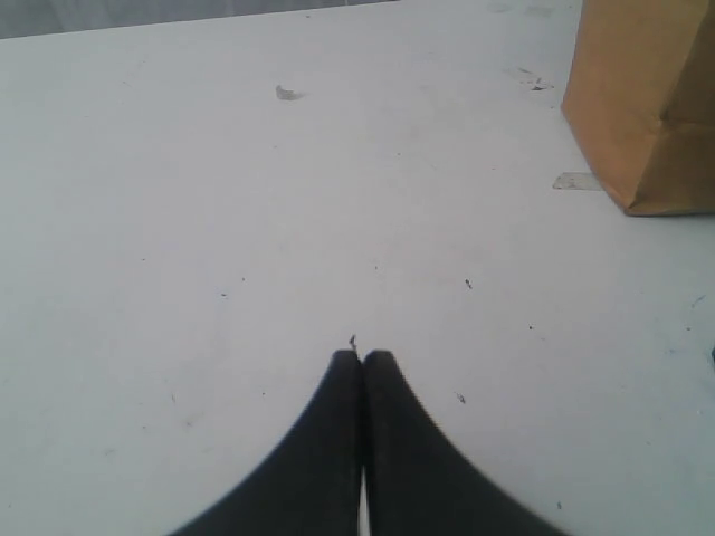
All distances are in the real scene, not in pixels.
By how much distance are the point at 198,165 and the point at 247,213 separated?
0.075 meters

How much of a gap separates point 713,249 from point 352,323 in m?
0.223

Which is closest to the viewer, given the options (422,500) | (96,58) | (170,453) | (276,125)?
(422,500)

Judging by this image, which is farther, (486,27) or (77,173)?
(486,27)

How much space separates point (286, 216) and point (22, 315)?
0.535 ft

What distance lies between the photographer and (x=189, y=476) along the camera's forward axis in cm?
24.0

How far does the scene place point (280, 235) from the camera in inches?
14.03

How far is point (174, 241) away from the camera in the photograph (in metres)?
0.355

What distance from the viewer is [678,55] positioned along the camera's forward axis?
0.295 m

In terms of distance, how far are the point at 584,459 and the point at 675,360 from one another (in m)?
0.079

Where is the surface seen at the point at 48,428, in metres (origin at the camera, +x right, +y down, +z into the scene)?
(-0.144, 0.087, 0.260)

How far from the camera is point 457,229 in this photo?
35.4 centimetres

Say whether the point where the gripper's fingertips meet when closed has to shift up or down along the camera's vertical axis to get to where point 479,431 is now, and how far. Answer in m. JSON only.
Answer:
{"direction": "down", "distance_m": 0.053}

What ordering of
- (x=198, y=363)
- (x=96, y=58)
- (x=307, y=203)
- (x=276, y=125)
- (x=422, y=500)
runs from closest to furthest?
1. (x=422, y=500)
2. (x=198, y=363)
3. (x=307, y=203)
4. (x=276, y=125)
5. (x=96, y=58)

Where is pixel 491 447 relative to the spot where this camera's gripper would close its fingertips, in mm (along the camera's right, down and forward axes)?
(58, 58, 124)

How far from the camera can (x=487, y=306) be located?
305mm

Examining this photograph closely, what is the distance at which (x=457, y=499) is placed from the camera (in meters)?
0.066

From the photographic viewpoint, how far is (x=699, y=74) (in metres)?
0.293

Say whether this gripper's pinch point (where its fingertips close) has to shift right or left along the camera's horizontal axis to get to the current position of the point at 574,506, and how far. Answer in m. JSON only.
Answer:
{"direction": "right", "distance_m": 0.086}

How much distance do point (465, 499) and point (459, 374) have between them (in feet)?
0.698

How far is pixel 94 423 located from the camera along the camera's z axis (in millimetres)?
260

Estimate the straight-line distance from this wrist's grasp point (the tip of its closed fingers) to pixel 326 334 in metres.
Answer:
0.176

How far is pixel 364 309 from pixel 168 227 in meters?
0.151

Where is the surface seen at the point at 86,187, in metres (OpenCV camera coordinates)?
(-0.196, -0.041, 0.405)

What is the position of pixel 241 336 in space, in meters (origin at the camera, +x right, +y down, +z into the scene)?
(-0.061, 0.050, 0.295)

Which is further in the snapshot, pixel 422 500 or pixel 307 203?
pixel 307 203

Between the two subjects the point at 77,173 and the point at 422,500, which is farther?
the point at 77,173
